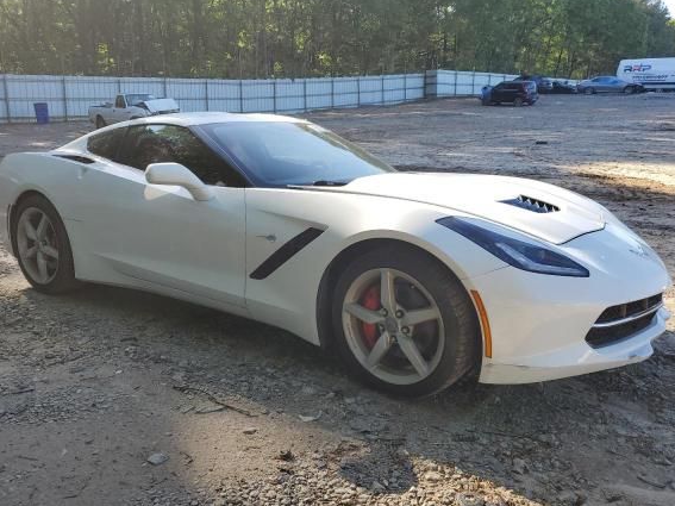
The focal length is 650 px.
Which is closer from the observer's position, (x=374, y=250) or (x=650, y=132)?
(x=374, y=250)

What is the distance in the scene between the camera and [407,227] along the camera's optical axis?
116 inches

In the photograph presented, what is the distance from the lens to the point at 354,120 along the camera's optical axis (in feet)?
96.3

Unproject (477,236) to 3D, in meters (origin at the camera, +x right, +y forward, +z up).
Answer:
(0.62, 2.87, 0.07)

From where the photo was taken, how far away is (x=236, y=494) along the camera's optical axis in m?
2.40

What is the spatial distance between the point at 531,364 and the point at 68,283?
3.27 meters

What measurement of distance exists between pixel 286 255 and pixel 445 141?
15.4m

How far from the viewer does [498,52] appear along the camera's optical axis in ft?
222

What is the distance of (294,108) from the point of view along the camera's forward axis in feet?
127

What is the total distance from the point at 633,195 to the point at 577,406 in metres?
6.80

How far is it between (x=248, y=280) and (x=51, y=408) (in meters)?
1.15

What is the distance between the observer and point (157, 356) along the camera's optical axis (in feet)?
12.0

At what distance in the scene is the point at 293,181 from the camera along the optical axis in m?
3.62

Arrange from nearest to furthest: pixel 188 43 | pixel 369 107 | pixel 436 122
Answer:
pixel 436 122, pixel 369 107, pixel 188 43

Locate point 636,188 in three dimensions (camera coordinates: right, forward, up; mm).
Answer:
(4396, 9632, 945)

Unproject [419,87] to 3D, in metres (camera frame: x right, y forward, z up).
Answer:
(6.11, 48.46, 12.32)

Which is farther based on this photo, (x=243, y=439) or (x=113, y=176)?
(x=113, y=176)

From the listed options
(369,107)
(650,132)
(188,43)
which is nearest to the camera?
(650,132)

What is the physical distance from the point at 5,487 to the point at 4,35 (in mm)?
51150

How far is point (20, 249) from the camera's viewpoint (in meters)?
4.80

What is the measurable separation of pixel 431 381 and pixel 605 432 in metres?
0.79

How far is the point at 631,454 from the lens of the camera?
8.90 feet
